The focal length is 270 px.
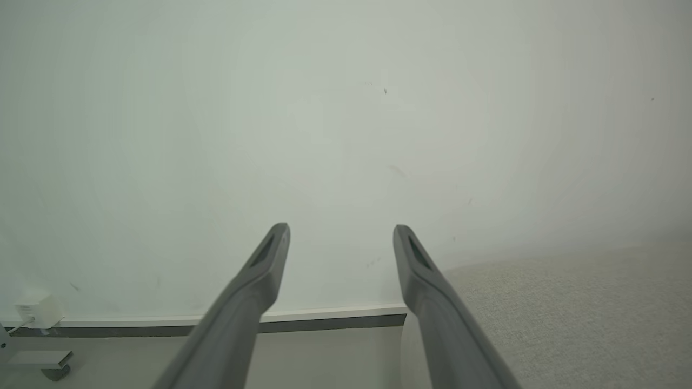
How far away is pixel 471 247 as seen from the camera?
634 mm

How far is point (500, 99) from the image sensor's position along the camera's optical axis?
0.50 metres

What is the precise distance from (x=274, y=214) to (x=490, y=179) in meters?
0.48

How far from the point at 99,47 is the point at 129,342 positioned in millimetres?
761

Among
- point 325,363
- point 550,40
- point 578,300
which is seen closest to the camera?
point 578,300

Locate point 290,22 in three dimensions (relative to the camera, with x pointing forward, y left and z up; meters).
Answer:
(0.466, 0.096, 0.347)

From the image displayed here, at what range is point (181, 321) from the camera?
0.73 metres

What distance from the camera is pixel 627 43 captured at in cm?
44.9

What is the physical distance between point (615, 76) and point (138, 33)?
0.91 metres

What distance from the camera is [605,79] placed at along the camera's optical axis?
1.564 feet

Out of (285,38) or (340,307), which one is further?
(340,307)

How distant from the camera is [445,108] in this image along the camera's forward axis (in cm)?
51.4

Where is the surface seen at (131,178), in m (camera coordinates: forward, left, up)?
(0.584, 0.479, 0.085)

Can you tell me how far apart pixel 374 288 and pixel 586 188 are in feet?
1.76

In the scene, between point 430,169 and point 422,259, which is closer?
point 422,259

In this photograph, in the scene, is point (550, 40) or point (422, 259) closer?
point (422, 259)

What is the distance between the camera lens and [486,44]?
1.535 feet

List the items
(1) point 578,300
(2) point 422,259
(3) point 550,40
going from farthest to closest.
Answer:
(3) point 550,40, (1) point 578,300, (2) point 422,259

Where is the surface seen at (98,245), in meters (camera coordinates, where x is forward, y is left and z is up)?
(0.652, 0.623, -0.074)

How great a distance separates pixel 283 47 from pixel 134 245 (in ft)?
1.94

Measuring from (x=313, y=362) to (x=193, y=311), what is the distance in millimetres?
365

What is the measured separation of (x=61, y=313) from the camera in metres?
0.74

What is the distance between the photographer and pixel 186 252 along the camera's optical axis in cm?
65.5
